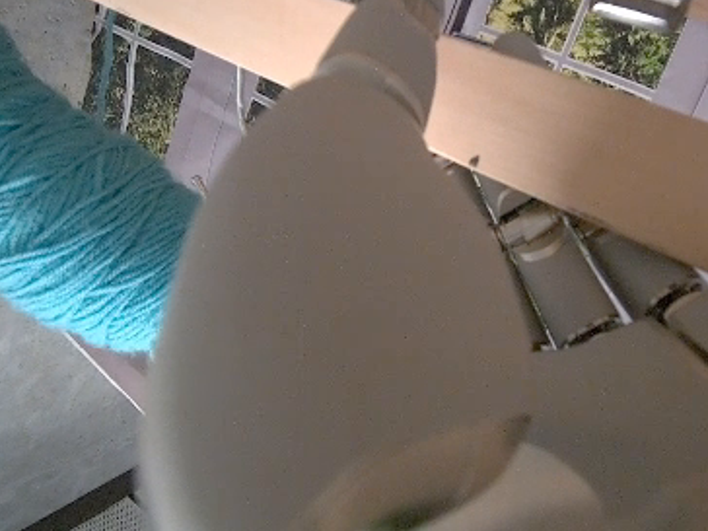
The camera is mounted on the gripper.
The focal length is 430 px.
How far is it from the dowel at (615, 123) over to the surface at (246, 92) (centimeters)? Just the number.
=> 73.8
Depth of the surface at (660, 55) from the viewer (centimeters)? Just the number.
=> 43.5
camera to the surface at (216, 8) longer than camera to the dowel at (615, 123)? Return a boolean.
=> true
Which is more close to camera, the surface at (96, 452) or the surface at (611, 216)?
=> surface at (611, 216)
